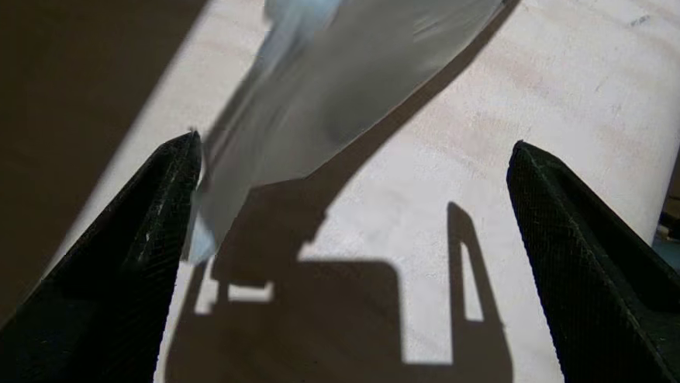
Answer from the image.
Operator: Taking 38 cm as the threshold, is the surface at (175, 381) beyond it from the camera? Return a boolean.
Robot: false
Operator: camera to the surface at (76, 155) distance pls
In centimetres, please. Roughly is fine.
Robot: Around 20 cm.
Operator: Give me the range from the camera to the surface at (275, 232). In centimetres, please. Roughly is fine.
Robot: It's roughly 19 cm from the lens.
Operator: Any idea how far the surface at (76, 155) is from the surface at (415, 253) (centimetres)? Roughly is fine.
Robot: ~14 cm
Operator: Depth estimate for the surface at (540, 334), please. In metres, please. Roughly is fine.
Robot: The surface at (540, 334) sits about 0.19 m away.
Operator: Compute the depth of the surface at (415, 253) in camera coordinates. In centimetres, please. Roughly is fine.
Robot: Around 19 cm.
